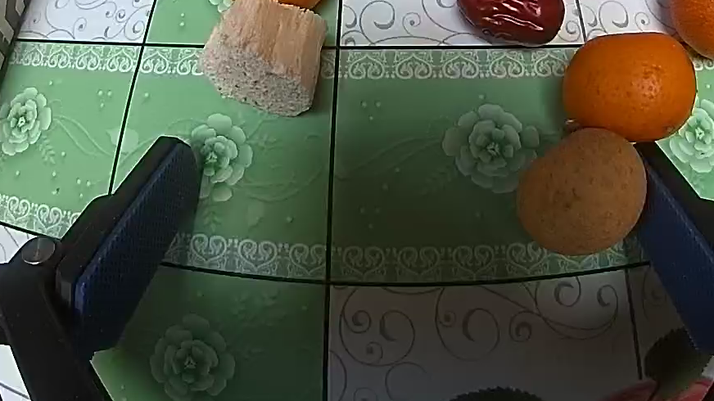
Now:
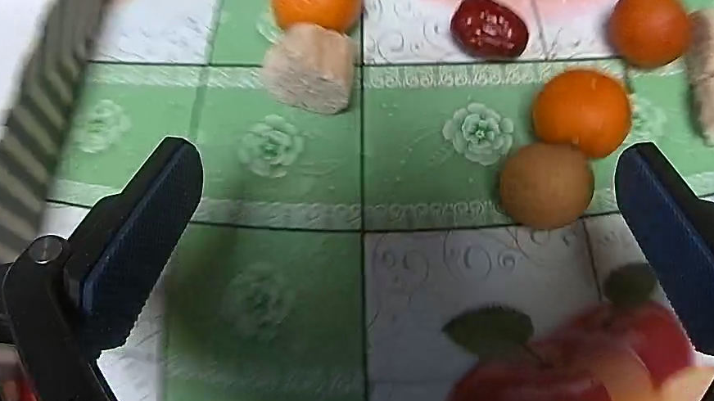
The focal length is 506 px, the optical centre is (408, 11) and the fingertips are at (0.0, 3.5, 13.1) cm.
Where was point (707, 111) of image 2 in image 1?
out of view
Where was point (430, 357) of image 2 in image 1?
out of view
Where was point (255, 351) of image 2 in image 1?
out of view
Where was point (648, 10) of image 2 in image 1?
out of view
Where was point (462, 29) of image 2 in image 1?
[473, 2]
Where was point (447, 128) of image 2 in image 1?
[449, 140]
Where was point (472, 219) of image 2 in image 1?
[477, 271]
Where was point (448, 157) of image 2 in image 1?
[448, 181]
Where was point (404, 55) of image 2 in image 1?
[394, 34]
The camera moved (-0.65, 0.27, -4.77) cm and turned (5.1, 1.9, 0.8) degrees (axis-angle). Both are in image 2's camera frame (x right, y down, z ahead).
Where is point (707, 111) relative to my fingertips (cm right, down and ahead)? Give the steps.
Same point in image 1: out of view, so can't triangulate
Estimated depth ≈ 15.2 cm
Right of the camera ≈ 10.4 cm
Down from the camera ≈ 3.5 cm
Offset = (right, down, depth) - fingertips = (10.4, 3.5, 15.2) - (0.0, 3.5, 13.1) = (10.4, 0.0, 2.1) cm
Between the fingers? no
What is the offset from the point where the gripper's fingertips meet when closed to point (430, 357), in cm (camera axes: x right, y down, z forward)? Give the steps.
Same point in image 1: out of view, so can't triangulate
Estimated depth ≈ 11.3 cm
Right of the camera ≈ 0.6 cm
Down from the camera ≈ 9.3 cm
Offset = (right, down, depth) - fingertips = (0.6, 9.3, 11.3) - (0.0, 3.5, 13.1) = (0.6, 5.8, -1.8) cm
Between the fingers? no
